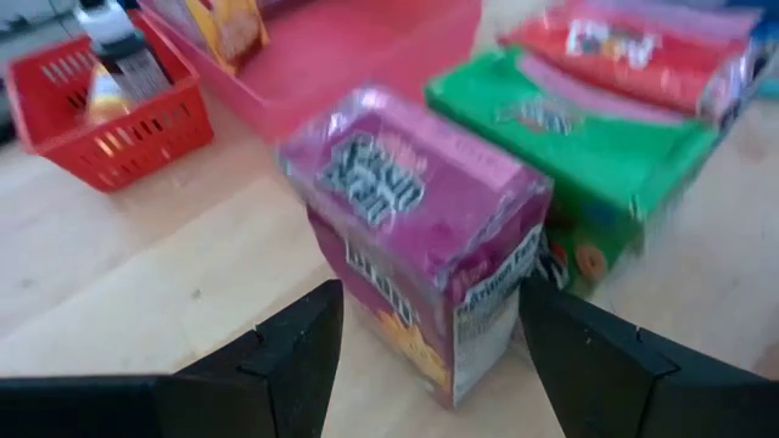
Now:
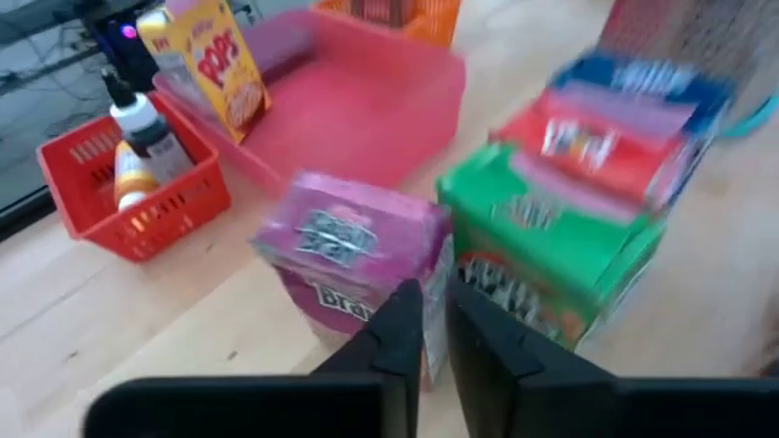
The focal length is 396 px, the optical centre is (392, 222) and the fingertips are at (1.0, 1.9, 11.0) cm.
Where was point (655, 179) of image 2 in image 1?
[712, 82]
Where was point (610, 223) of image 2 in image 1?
[650, 130]
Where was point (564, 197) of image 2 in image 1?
[589, 103]
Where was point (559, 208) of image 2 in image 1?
[582, 114]
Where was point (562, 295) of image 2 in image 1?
[579, 221]
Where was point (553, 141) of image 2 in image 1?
[578, 41]
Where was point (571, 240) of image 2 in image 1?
[599, 148]
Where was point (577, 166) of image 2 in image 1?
[610, 66]
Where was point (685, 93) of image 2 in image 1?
out of view
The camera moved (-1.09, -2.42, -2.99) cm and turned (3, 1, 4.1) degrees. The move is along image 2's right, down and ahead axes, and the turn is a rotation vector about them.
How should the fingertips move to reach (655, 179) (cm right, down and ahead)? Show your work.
In image 1: (712, 82)
Lens distortion: small
With the camera's turn undone = (712, 82) rotated by (-3, -1, -4.1) degrees = (685, 85)
Parallax in y = 85 − 179 = -94 px
Pixels from centre = 85 − 222 = -137 px
Depth = (focal length × move down − pixels from centre × move ahead) ÷ parallax = (396 × (-2.42) − (-137) × (-2.99)) ÷ (-94) = (-958.32 − 409.63) ÷ (-94) = -1367.95 ÷ (-94) = 14.6 cm
Right of the camera = (x − centre x) × depth ÷ focal length = (655 − 392) × 14.6 ÷ 396 = 9.7 cm
Down from the camera = (y − centre y) × depth ÷ focal length = (179 − 222) × 14.6 ÷ 396 = -1.6 cm
From the fingertips = (right, down, depth) − fingertips = (9.7, -1.6, 14.6) − (1.0, 1.9, 11.0) = (8.7, -3.5, 3.6) cm
If I closed now, would that point be between the fingertips? no
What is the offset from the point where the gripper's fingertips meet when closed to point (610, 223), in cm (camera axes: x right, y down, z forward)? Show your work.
In image 1: (650, 130)
Lens distortion: small
With the camera's turn undone = (650, 130) rotated by (-3, -1, -4.1) degrees = (631, 135)
Parallax in y = 135 − 223 = -88 px
Pixels from centre = 135 − 222 = -87 px
Depth = (focal length × move down − pixels from centre × move ahead) ÷ parallax = (396 × (-2.42) − (-87) × (-2.99)) ÷ (-88) = (-958.32 − 260.13) ÷ (-88) = -1218.45 ÷ (-88) = 13.8 cm
Right of the camera = (x − centre x) × depth ÷ focal length = (610 − 392) × 13.8 ÷ 396 = 7.6 cm
Down from the camera = (y − centre y) × depth ÷ focal length = (223 − 222) × 13.8 ÷ 396 = 0.0 cm
From the fingertips = (right, down, depth) − fingertips = (7.6, 0.0, 13.8) − (1.0, 1.9, 11.0) = (6.6, -1.9, 2.8) cm
If I closed now, would that point be between the fingertips? no
